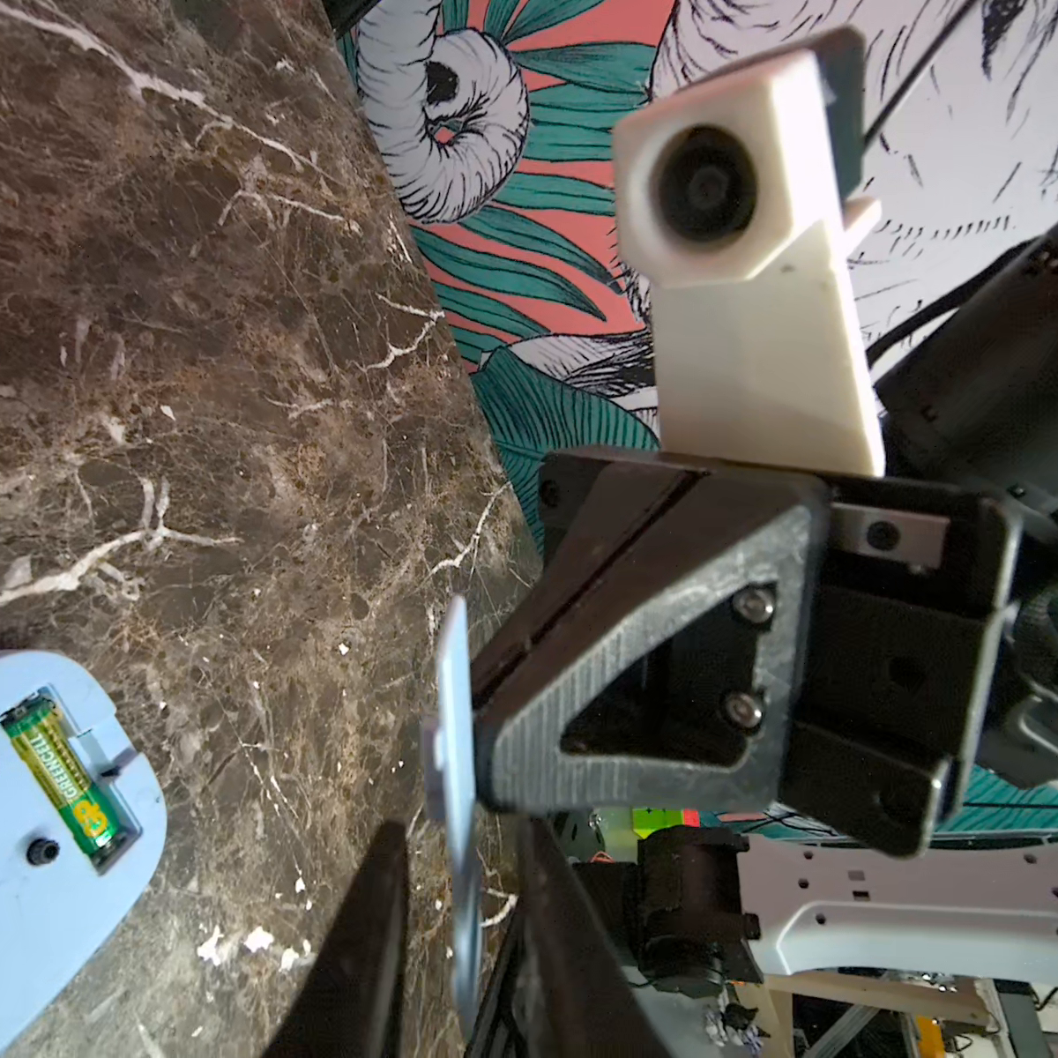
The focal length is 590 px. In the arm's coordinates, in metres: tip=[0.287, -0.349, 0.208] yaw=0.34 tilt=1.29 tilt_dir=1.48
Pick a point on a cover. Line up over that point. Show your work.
Cover: at (458, 732)
Spot straight below the gripper: (11, 889)
Error right in the picture ≈ -0.017 m (measured in the arm's xy plane; from this camera angle, the point appears right of the landing spot)
Error up in the picture ≈ 0.011 m
Picture right, in the arm's axes = (cos(yaw), sin(yaw)) = (cos(0.34), sin(0.34)) = (0.943, 0.333)
Picture up, in the arm's axes = (-sin(yaw), cos(yaw)) = (-0.333, 0.943)
Move = error right × picture right + error up × picture up = -0.017 × (0.943, 0.333) + 0.011 × (-0.333, 0.943) = (-0.020, 0.005) m
Target = tip + move = (0.287, -0.349) + (-0.020, 0.005) = (0.267, -0.344) m
Length of the move = √((-0.020)² + 0.005²) = 0.021 m
Lined up before the move (within 0.02 m)? 0.021 ≥ 0.02, so no
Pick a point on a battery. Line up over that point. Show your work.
Battery: at (67, 778)
Spot straight below the gripper: (11, 889)
Error right in the picture ≈ 0.006 m
Error up in the picture ≈ 0.029 m
Picture right, in the arm's axes = (cos(yaw), sin(yaw)) = (cos(0.34), sin(0.34)) = (0.943, 0.333)
Picture up, in the arm's axes = (-sin(yaw), cos(yaw)) = (-0.333, 0.943)
Move = error right × picture right + error up × picture up = 0.006 × (0.943, 0.333) + 0.029 × (-0.333, 0.943) = (-0.004, 0.029) m
Target = tip + move = (0.287, -0.349) + (-0.004, 0.029) = (0.283, -0.320) m
Length of the move = √((-0.004)² + 0.029²) = 0.029 m
Lined up before the move (within 0.02 m)? 0.029 ≥ 0.02, so no
